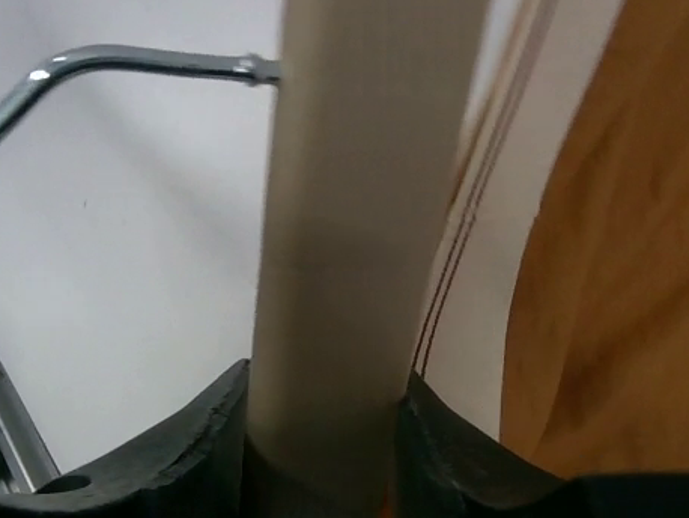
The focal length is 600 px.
Q: Report the point-to-point distance between the point at (x=352, y=161) and the point at (x=474, y=432). Give it in m. No need to be exact. Format: JSON
A: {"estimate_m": 0.05}
Q: Is the point at (x=479, y=443) nearer to the camera than the point at (x=178, y=326), or the other way round? Format: JSON
A: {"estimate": "point at (x=479, y=443)"}
Q: Length of the straight line joining the point at (x=479, y=443) and the point at (x=665, y=208)? Give it in m. No need to be exact. Format: JSON
A: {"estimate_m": 0.17}
Q: For the log: distance between the point at (x=178, y=326) and the point at (x=172, y=342)? Give it in m. No need to be exact. Format: JSON
A: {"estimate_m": 0.01}
Q: Looking at this photo, what's the depth of the point at (x=172, y=342)? Give it in m. No need to be exact. Format: JSON
A: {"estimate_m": 0.30}
Q: how much farther is the point at (x=665, y=208) compared to the point at (x=474, y=432)
Give it in m. No need to be exact. Format: JSON
A: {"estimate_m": 0.13}
